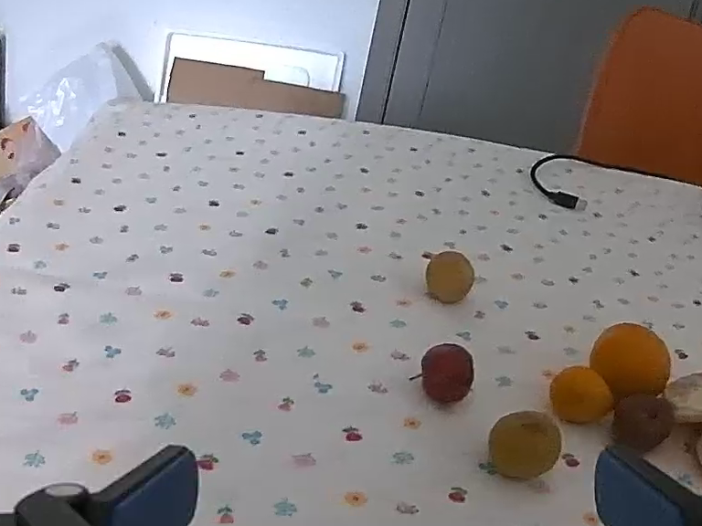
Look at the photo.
[request] If the photo were cut vertically halfway between the red fruit at pixel (446, 372) and the dark brown fruit at pixel (642, 421), would the red fruit at pixel (446, 372) be on the left or right piece?
[reply] Left.
[request] Turning the camera which way, left or right, would fail to move the dark brown fruit at pixel (642, 421) toward the centre of the frame?
[reply] Left.
